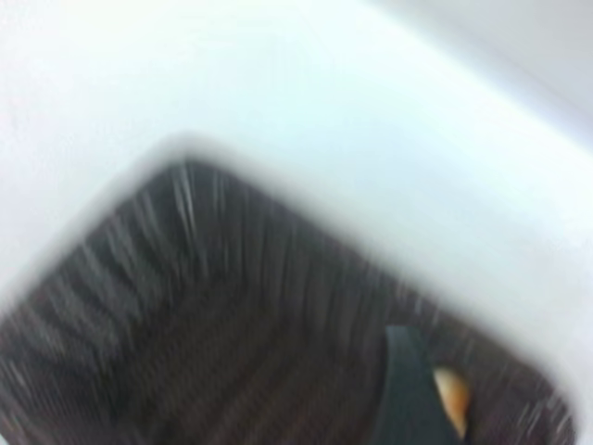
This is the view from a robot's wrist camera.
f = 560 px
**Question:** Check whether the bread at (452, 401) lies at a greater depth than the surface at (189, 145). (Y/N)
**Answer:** N

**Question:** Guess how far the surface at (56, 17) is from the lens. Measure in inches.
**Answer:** 22.2 in

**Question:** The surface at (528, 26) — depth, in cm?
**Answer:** 52.2 cm

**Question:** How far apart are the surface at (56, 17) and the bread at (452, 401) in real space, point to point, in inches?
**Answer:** 19.9 in

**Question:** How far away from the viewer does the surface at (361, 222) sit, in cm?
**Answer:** 45.2 cm

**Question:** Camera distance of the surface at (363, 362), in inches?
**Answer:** 14.9 in

